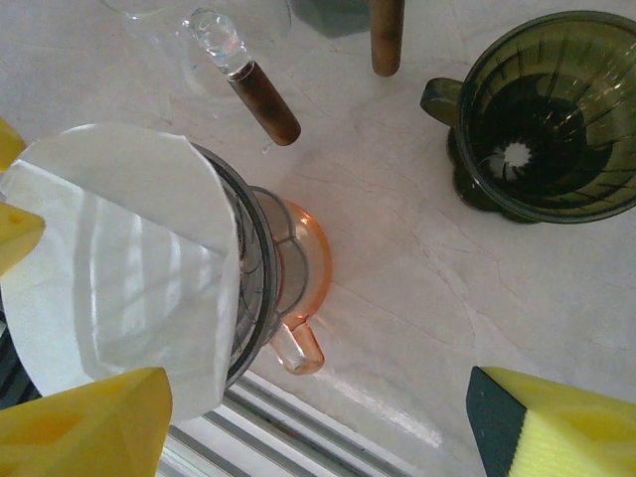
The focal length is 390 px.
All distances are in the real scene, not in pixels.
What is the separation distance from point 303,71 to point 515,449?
29.1 centimetres

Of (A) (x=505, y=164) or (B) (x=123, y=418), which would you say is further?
(A) (x=505, y=164)

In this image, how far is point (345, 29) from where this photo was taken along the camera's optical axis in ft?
0.97

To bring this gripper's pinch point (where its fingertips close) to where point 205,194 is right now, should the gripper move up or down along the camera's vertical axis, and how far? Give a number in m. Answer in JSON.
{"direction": "up", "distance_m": 0.050}

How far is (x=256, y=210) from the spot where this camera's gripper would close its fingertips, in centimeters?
7.0

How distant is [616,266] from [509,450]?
0.810 feet

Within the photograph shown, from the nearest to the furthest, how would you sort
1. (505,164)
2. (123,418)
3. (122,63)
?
(123,418)
(505,164)
(122,63)

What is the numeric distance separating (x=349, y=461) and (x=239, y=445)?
0.09 metres

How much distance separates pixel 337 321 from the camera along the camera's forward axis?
29.5cm

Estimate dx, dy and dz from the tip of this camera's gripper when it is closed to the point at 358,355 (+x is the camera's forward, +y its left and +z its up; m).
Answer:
(0.199, -0.032, -0.051)

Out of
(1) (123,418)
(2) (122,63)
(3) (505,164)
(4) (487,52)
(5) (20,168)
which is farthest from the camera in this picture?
(2) (122,63)

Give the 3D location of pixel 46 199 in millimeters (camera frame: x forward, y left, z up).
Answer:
(142, 98, 15)

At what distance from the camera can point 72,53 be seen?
0.35 m

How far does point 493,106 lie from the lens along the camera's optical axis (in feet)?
0.76

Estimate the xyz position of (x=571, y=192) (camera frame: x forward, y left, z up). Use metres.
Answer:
(0.218, -0.146, 0.027)

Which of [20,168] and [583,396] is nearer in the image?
[583,396]

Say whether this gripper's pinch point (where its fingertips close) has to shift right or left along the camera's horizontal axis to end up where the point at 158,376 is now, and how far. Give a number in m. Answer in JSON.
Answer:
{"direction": "left", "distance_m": 0.036}

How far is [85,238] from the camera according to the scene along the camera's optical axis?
5.64 inches

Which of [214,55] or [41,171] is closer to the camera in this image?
[41,171]

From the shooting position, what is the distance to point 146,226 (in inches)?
5.57

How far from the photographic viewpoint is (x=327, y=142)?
299 millimetres

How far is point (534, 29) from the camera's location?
0.639 ft

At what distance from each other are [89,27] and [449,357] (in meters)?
0.41

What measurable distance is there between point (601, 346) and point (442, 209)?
0.14 m

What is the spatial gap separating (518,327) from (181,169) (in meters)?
0.25

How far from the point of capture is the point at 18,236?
12.1 cm

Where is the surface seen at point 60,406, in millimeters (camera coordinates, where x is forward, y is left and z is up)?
(71, 47, -31)
